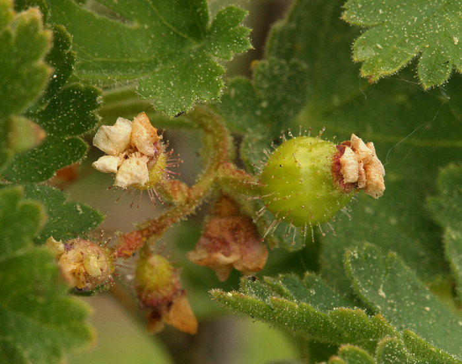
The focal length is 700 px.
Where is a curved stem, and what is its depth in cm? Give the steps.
Location: (194, 192)
Edge pixels: (125, 257), (230, 136)
Apparent span = √((230 − 125)² + (257 − 136)²) = 160 px
Actual span ≈ 1.2 cm
Distance from the camera = focal length × actual span ÷ apparent span = 700 × 1.2 ÷ 160 = 5.2 cm
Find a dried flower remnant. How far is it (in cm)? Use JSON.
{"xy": [133, 153], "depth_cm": 4.6}
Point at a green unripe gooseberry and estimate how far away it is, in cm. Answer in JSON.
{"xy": [302, 182], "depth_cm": 4.6}
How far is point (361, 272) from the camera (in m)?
0.052
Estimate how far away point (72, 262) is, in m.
0.045
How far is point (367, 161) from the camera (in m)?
0.047
